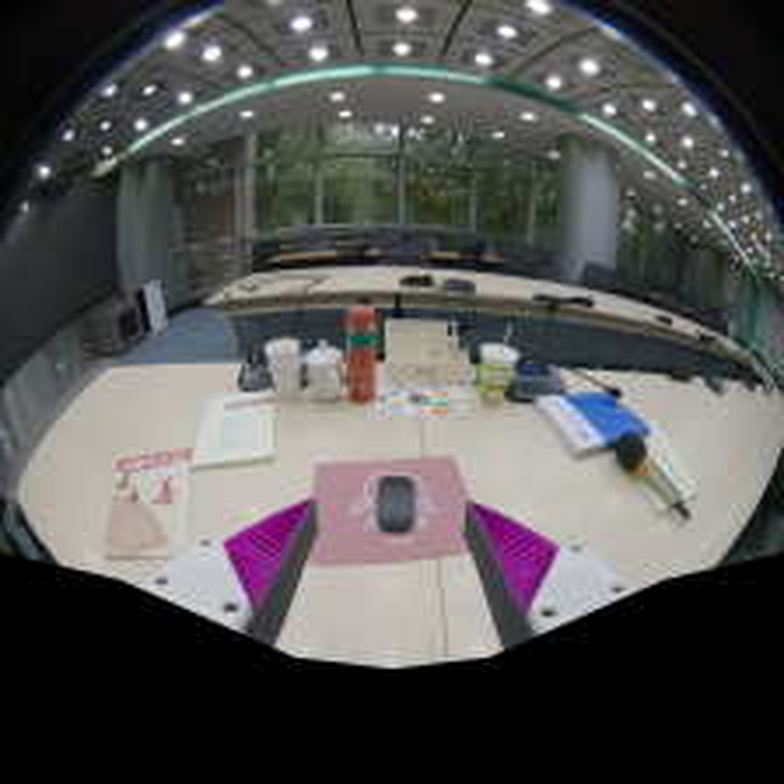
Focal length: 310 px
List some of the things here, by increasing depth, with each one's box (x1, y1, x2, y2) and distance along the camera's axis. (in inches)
- black computer mouse: [378, 476, 416, 532], 17.3 in
- pink mouse pad: [308, 458, 469, 567], 19.4 in
- white paper booklet: [192, 388, 273, 466], 23.8 in
- red thermos bottle: [346, 304, 374, 402], 24.5 in
- blue book: [536, 392, 651, 455], 24.6 in
- white cup: [266, 340, 301, 402], 25.4 in
- green white paper cup: [480, 343, 518, 406], 25.7 in
- white ceramic teapot: [304, 340, 343, 402], 26.4 in
- sticker sheet: [378, 382, 469, 420], 28.9 in
- beige box: [385, 318, 472, 385], 32.2 in

